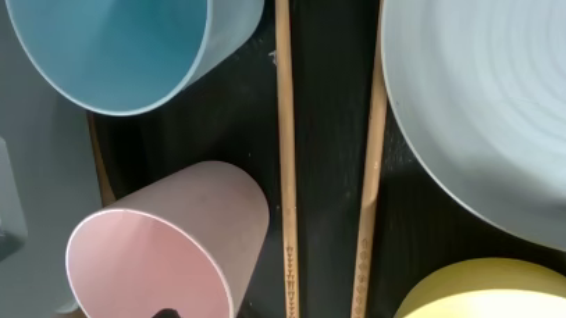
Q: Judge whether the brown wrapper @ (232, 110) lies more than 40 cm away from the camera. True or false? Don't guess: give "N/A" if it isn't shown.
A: N/A
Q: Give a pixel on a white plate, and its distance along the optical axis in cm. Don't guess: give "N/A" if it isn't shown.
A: (563, 72), 18.7 cm
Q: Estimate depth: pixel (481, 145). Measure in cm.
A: 20.6 cm
